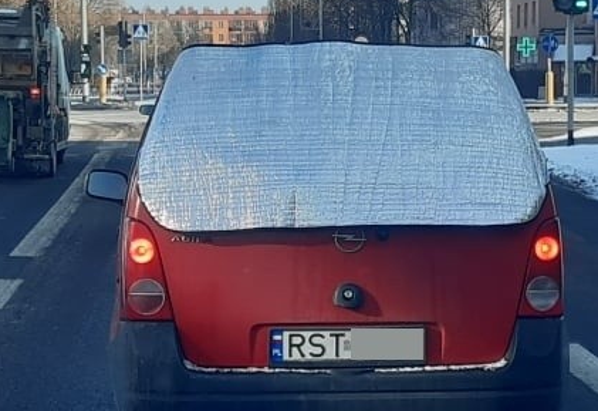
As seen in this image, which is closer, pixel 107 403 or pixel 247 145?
pixel 247 145

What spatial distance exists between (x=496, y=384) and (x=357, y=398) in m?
0.48

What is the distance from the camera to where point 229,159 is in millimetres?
5418

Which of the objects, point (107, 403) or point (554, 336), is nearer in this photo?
point (554, 336)

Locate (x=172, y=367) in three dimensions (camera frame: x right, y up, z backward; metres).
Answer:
(-0.43, -0.55, -5.29)

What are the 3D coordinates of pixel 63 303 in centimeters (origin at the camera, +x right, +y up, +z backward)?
(-175, -73, -1169)

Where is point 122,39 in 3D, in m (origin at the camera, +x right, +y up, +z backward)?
(-7.05, 6.66, -63.11)

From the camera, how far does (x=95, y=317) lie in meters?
11.0

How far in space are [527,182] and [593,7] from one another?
25.3 metres

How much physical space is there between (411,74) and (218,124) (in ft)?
2.60

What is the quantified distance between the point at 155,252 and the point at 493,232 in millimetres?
1151

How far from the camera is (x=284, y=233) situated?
206 inches

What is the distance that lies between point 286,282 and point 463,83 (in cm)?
112

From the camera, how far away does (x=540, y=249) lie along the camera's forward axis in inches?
211

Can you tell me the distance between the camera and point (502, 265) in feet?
17.4

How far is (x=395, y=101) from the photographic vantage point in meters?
5.69

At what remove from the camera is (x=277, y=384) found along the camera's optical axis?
5248 mm

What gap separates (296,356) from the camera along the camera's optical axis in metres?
5.27

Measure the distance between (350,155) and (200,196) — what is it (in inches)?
21.4

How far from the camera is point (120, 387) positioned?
5.47 meters
